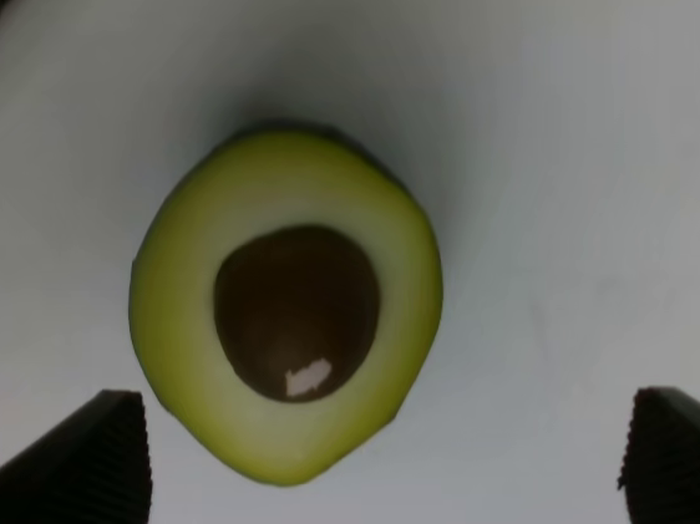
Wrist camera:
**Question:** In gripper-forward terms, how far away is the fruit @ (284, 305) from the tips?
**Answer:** About 2.0 cm.

